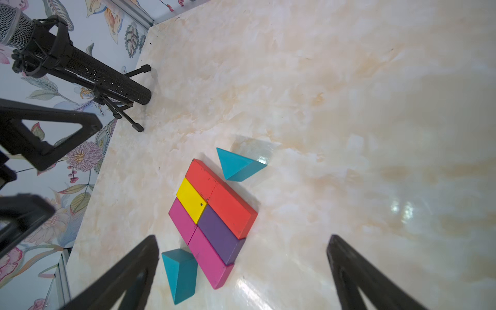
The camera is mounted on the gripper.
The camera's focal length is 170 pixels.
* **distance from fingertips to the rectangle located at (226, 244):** 106 millimetres
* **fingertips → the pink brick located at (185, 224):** 164 millimetres
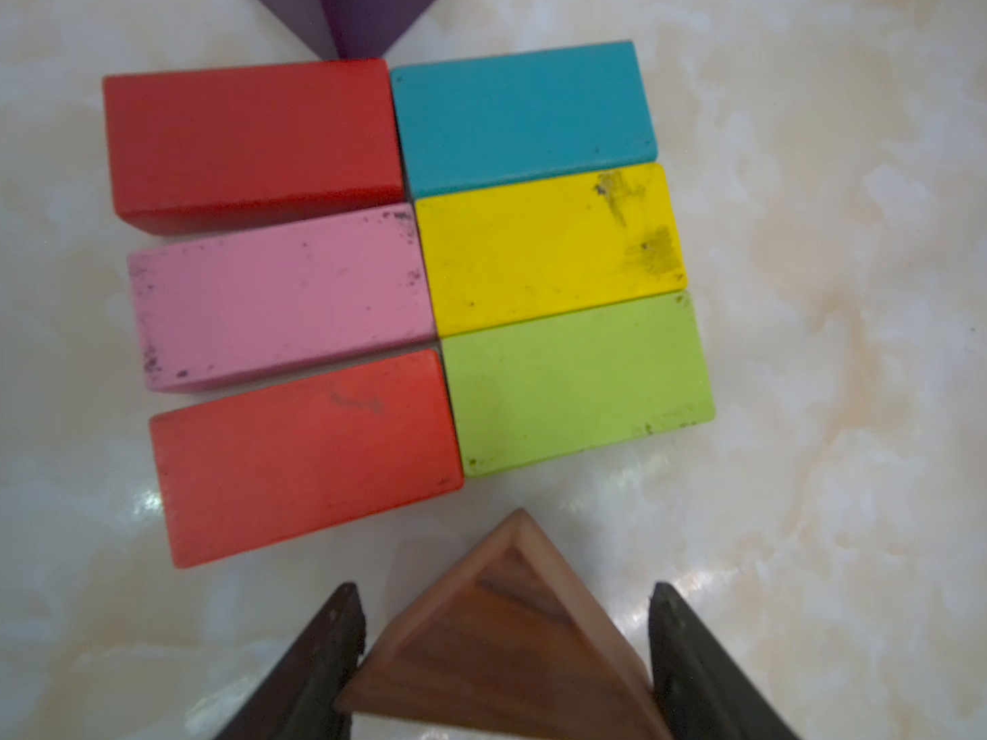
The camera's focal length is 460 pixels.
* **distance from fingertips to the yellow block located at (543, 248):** 74 millimetres
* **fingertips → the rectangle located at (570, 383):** 47 millimetres
